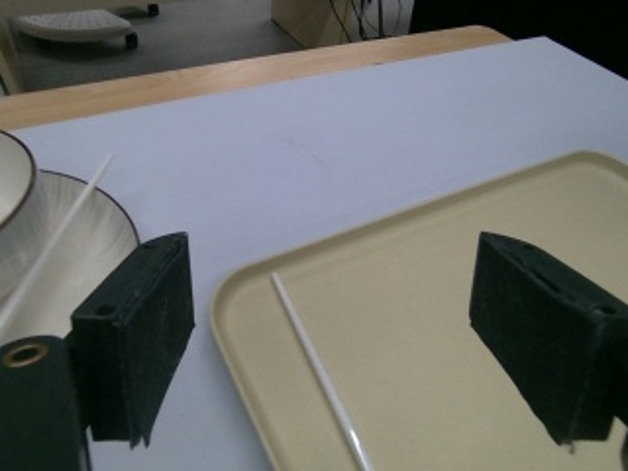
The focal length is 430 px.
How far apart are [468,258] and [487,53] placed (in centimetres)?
35.9

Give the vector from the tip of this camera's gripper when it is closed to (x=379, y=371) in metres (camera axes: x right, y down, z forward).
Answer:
(0.032, 0.066, 0.117)

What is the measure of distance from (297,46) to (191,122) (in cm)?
159.8

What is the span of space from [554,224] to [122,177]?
32.7 cm

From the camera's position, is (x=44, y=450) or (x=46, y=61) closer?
(x=44, y=450)

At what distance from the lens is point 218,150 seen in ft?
1.133

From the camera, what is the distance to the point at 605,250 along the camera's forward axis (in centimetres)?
32.0

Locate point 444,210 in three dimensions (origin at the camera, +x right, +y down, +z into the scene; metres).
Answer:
(0.097, -0.018, 0.325)

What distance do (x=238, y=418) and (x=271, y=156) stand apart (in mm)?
211

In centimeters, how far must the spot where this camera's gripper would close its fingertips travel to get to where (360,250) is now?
17.7

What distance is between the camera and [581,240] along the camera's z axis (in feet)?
1.060

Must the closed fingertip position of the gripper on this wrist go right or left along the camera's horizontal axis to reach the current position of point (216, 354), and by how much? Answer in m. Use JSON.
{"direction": "left", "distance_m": 0.055}

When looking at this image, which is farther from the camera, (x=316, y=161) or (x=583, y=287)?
(x=316, y=161)

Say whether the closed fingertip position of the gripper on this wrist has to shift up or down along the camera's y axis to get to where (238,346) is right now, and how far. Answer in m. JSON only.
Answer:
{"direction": "down", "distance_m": 0.053}

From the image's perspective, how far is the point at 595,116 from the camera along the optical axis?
45.9cm

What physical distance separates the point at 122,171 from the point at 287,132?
0.466ft

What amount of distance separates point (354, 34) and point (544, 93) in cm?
126.1

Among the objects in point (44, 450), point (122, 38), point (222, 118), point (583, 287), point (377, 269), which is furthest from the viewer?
point (122, 38)

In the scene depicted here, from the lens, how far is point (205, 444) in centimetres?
19.6

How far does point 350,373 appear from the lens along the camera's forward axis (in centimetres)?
22.8

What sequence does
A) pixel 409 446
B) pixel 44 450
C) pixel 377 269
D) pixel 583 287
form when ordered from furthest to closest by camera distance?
pixel 377 269 > pixel 409 446 > pixel 583 287 > pixel 44 450

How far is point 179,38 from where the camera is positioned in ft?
5.667

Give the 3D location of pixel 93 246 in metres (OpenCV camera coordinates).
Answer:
(-0.135, 0.007, 0.251)

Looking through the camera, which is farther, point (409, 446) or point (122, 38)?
point (122, 38)

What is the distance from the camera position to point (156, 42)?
5.504ft

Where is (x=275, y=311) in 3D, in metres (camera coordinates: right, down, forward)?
(-0.023, 0.044, 0.248)

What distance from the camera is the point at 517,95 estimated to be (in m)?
0.472
